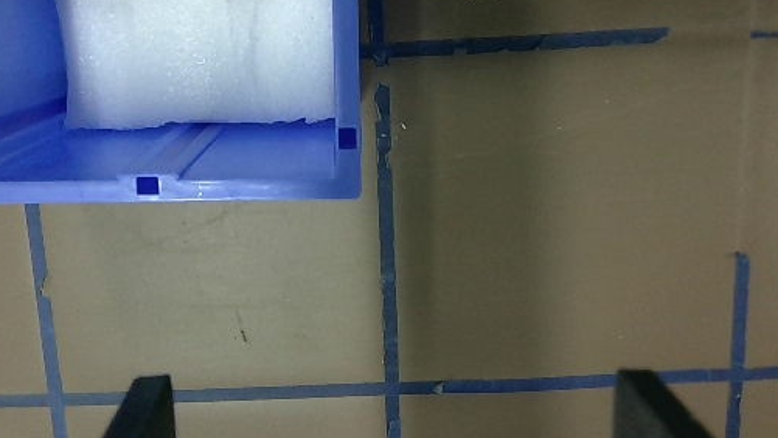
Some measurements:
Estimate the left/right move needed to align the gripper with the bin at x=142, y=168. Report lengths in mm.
103 to the left
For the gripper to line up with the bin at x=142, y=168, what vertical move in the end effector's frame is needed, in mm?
20 up
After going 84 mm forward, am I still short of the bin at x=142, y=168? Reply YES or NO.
YES.
